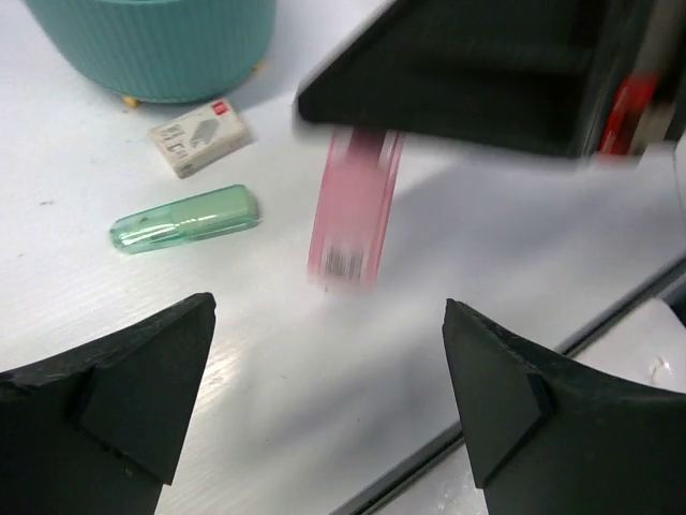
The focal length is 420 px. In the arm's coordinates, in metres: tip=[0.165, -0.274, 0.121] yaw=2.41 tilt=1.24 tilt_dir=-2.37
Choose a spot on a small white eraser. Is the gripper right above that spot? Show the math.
Small white eraser: at (212, 131)
Going straight down, the gripper lands at: (297, 351)
Gap right in the picture ≈ -0.061 m
Gap up in the picture ≈ 0.132 m
Picture right, in the arm's axes = (cos(yaw), sin(yaw)) = (cos(2.41), sin(2.41)) = (-0.744, 0.668)
Picture up, in the arm's axes = (-sin(yaw), cos(yaw)) = (-0.668, -0.744)
Move = gap right × picture right + gap up × picture up = -0.061 × (-0.744, 0.668) + 0.132 × (-0.668, -0.744) = (-0.043, -0.139) m
Goal = tip + move = (0.165, -0.274) + (-0.043, -0.139) = (0.122, -0.413) m
Length of the move = √((-0.043)² + (-0.139)²) = 0.145 m
Lined up (within 0.02 m)? 0.145 ≥ 0.02, so no
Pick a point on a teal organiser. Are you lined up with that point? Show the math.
Teal organiser: at (151, 50)
Going straight down, the gripper lands at: (297, 351)
Gap right in the picture ≈ -0.089 m
Gap up in the picture ≈ 0.143 m
Picture right, in the arm's axes = (cos(yaw), sin(yaw)) = (cos(2.41), sin(2.41)) = (-0.744, 0.668)
Picture up, in the arm's axes = (-sin(yaw), cos(yaw)) = (-0.668, -0.744)
Move = gap right × picture right + gap up × picture up = -0.089 × (-0.744, 0.668) + 0.143 × (-0.668, -0.744) = (-0.029, -0.166) m
Goal = tip + move = (0.165, -0.274) + (-0.029, -0.166) = (0.136, -0.440) m
Length of the move = √((-0.029)² + (-0.166)²) = 0.169 m
Lined up (within 0.02 m)? 0.169 ≥ 0.02, so no
